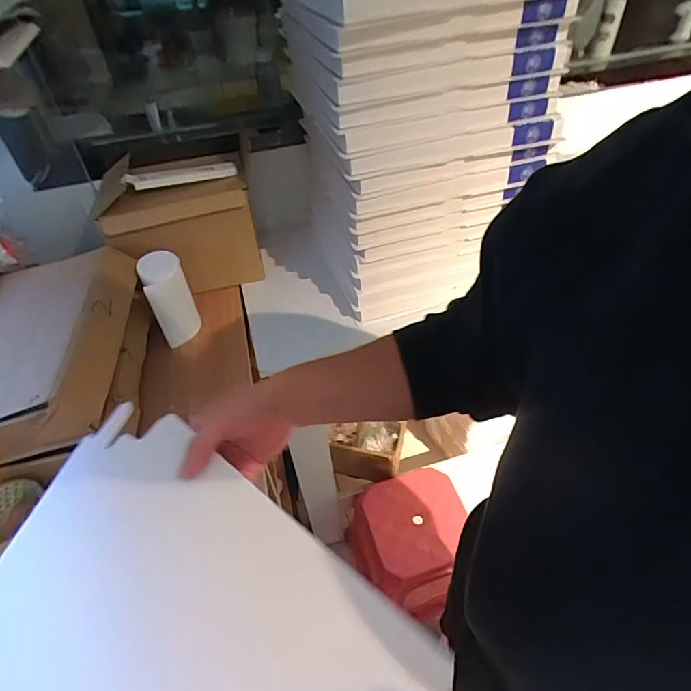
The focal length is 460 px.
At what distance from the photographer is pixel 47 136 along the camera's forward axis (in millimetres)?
785

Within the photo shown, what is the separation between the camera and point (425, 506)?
1114 millimetres

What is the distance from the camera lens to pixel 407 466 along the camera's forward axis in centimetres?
129.0

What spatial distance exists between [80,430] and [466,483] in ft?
3.366

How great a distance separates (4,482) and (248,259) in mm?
502

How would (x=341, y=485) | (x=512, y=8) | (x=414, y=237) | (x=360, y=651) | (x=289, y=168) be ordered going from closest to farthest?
(x=360, y=651), (x=512, y=8), (x=414, y=237), (x=289, y=168), (x=341, y=485)

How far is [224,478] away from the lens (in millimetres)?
374

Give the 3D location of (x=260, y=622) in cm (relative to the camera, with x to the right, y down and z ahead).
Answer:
(-6.1, 19.9, 33.2)

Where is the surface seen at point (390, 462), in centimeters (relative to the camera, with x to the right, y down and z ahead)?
(11.2, 29.3, 115.9)

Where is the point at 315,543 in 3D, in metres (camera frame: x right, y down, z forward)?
(-0.022, 0.142, 0.330)

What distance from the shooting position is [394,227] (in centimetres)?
71.4

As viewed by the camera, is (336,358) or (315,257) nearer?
(336,358)

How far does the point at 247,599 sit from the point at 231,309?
1.926 feet

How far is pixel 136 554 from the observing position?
1.259 ft

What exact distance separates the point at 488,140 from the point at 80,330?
24.15 inches

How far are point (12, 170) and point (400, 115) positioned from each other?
633mm

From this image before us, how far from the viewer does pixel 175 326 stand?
2.453ft

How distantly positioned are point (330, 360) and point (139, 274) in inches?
16.69

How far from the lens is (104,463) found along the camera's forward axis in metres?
0.418

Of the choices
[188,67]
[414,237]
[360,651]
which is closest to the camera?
[360,651]

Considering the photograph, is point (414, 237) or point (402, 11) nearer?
point (402, 11)

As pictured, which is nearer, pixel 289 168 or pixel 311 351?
pixel 311 351

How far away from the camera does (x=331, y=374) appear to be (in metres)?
0.431
